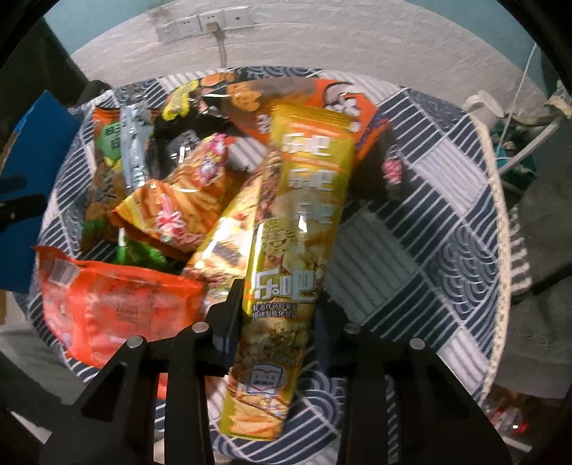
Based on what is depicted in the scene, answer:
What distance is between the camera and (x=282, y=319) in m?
0.094

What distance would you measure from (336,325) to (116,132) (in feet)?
0.759

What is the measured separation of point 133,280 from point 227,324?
0.235 feet

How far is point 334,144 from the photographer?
91mm

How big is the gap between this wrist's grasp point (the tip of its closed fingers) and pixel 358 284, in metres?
0.074

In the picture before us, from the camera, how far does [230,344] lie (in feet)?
0.245

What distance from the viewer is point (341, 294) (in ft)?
0.539

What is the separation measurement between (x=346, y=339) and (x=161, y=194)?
0.123 meters

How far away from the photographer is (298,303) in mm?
94

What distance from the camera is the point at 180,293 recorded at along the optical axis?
11.5 cm

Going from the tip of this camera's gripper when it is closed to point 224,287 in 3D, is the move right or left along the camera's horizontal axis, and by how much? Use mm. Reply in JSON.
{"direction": "left", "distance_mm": 32}

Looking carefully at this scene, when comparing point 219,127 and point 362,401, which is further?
point 219,127

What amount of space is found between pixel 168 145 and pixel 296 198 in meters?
0.155

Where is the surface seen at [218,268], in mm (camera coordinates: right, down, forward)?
(-34, 22, 126)

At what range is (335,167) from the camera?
0.091 metres

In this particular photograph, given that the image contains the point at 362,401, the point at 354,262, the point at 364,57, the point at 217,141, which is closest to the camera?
the point at 362,401

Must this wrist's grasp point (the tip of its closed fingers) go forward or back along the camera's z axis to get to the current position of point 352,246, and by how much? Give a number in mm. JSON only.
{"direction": "forward", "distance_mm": 45}

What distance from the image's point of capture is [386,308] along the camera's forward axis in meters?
0.156

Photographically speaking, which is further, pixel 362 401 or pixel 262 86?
pixel 262 86

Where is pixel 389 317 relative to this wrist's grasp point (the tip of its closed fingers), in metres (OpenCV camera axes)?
(0.091, 0.034, 0.024)

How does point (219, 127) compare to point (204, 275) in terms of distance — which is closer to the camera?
point (204, 275)

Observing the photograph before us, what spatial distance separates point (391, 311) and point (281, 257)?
4.87 inches

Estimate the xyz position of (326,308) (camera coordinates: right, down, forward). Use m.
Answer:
(0.022, 0.034, 0.092)

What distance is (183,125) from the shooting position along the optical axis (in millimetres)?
178

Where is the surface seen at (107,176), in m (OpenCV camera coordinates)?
(-0.150, -0.048, 0.148)

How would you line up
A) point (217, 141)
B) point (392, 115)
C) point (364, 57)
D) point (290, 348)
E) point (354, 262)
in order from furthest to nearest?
1. point (364, 57)
2. point (392, 115)
3. point (354, 262)
4. point (217, 141)
5. point (290, 348)

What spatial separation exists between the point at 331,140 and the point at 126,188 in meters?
0.161
